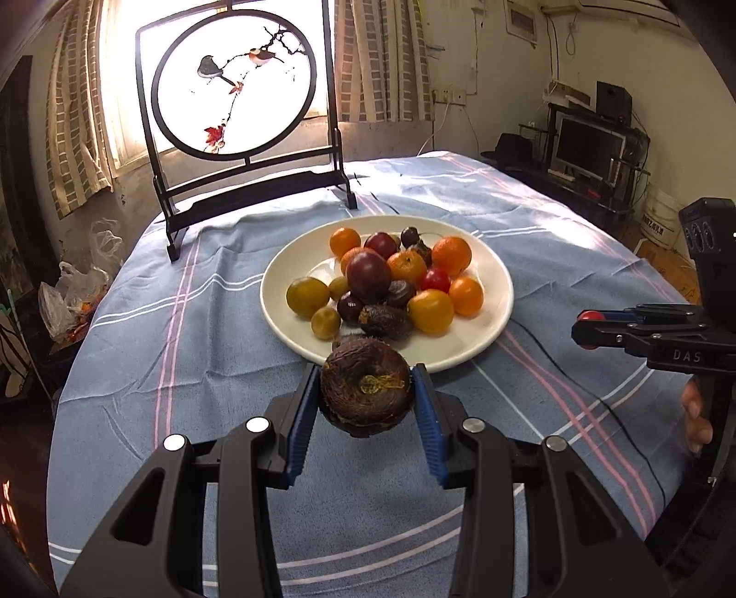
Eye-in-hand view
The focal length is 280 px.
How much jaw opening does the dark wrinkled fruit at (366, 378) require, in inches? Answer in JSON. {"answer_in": 1.4}
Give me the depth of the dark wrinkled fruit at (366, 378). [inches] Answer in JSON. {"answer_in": 4.3}
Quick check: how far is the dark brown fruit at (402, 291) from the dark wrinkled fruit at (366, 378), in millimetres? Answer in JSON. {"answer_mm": 153}
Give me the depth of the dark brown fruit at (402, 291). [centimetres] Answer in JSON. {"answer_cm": 25.3}
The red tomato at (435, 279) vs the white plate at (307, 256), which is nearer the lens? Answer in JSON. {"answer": "red tomato"}
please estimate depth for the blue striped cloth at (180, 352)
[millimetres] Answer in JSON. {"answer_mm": 246}
